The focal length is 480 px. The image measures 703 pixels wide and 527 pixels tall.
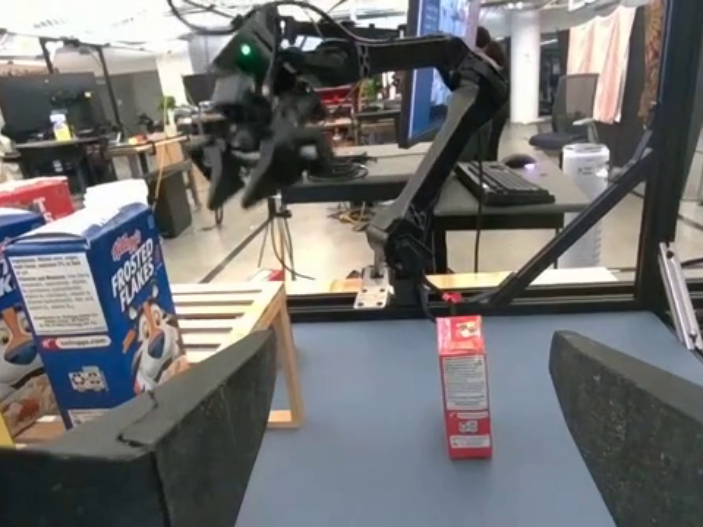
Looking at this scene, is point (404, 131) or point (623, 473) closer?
point (623, 473)

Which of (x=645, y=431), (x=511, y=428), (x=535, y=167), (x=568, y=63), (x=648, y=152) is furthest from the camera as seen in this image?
(x=568, y=63)

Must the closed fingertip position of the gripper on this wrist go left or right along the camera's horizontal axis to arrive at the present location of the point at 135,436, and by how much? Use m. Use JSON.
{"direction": "left", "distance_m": 0.042}

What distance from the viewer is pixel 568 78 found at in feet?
15.31

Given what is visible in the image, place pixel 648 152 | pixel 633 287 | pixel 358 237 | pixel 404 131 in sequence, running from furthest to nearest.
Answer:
pixel 358 237 → pixel 404 131 → pixel 633 287 → pixel 648 152

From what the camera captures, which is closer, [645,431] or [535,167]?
[645,431]

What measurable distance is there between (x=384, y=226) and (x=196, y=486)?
634 mm

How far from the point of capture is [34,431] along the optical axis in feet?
0.93

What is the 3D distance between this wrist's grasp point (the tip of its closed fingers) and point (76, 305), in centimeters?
18.9

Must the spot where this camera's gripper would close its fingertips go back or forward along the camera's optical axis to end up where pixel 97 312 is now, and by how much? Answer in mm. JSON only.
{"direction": "forward", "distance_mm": 123}

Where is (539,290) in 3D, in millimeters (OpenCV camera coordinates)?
(297, 43, 735)

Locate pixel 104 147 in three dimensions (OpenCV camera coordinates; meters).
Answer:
(-2.071, -0.979, 4.063)

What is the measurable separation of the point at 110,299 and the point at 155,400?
0.19 meters

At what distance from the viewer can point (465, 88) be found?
69.2 cm

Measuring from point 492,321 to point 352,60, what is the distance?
0.41 m

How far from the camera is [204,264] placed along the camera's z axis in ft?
12.20

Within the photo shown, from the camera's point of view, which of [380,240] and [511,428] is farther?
[380,240]

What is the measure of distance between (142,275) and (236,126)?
315mm

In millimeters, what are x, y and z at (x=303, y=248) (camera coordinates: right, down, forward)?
(-358, -116, 3635)

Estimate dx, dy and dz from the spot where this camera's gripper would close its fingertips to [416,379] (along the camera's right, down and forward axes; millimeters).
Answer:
(65, 122, 467)

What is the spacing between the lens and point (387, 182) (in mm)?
1077

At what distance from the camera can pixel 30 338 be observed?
0.29m

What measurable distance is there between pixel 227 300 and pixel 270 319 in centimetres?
4.7

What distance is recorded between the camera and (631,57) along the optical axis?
4.33 meters

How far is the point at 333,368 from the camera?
0.62 m

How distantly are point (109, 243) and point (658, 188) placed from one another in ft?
2.16

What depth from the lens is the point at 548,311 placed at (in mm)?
696
